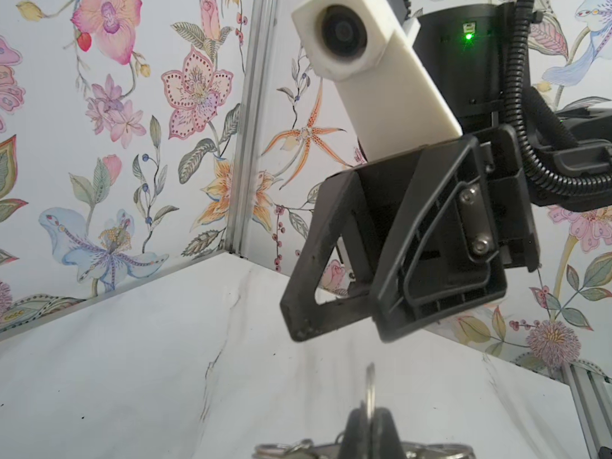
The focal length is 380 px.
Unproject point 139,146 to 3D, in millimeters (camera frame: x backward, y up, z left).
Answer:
(-658, 127, 258)

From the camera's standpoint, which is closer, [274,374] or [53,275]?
[274,374]

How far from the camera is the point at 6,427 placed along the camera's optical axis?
0.413 metres

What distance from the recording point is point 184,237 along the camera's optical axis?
800mm

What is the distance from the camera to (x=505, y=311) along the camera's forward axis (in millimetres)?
675

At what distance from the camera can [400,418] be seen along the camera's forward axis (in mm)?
470

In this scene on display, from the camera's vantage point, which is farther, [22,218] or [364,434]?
[22,218]

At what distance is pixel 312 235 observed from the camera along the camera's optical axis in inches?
6.04

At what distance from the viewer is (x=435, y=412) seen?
19.05 inches

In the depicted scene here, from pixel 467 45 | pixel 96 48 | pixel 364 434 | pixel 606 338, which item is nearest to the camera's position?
pixel 364 434

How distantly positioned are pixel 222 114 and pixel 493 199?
708 mm

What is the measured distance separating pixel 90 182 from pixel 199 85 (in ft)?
0.805

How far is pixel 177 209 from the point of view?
0.764 metres

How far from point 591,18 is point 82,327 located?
86.7 cm

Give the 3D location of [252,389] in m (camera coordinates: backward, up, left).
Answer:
(-0.491, -0.185, 0.061)

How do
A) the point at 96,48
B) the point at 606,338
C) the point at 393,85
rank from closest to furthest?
the point at 393,85
the point at 96,48
the point at 606,338

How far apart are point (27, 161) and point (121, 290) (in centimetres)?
24.9

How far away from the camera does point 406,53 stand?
0.150 metres

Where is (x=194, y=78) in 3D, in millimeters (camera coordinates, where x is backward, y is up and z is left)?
(-710, 253, 190)

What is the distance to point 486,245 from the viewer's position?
0.146 metres

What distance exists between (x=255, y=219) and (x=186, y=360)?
1.382ft

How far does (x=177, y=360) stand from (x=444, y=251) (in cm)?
45.7

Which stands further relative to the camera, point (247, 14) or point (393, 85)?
point (247, 14)
